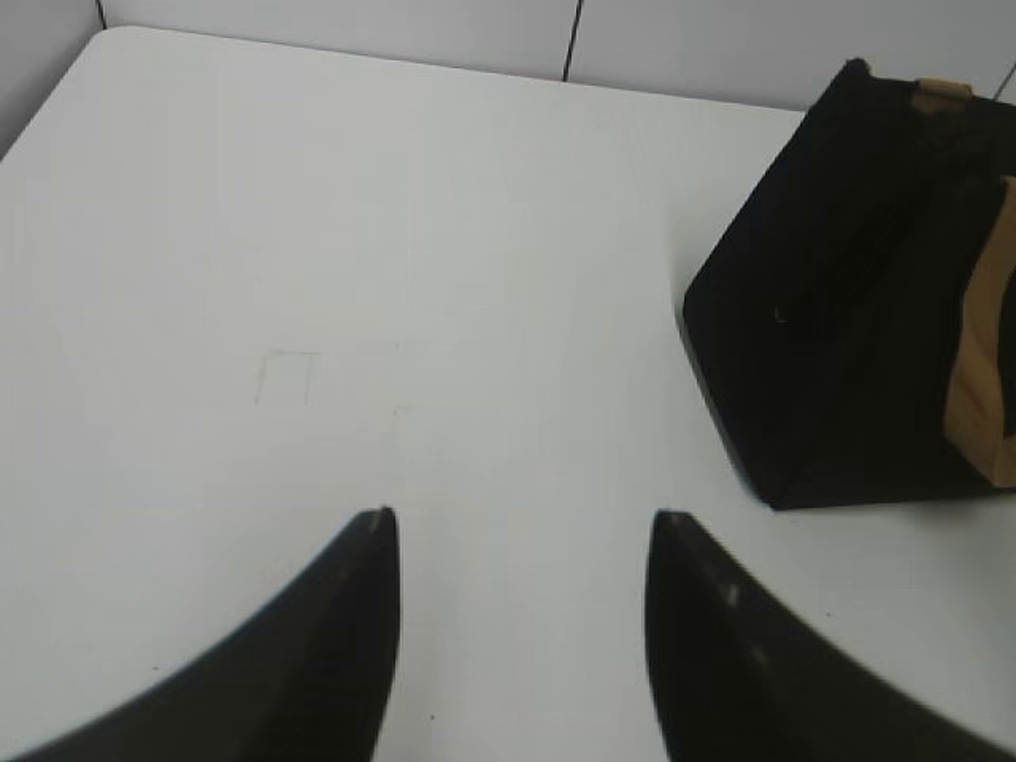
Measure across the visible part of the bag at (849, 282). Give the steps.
True size ≈ 22.4 cm
Endpoints: (849, 62), (849, 502)
Size in the image = 502 - 62 = 440 px
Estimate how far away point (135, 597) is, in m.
0.35
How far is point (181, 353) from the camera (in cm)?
45.1
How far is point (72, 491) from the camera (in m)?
0.38
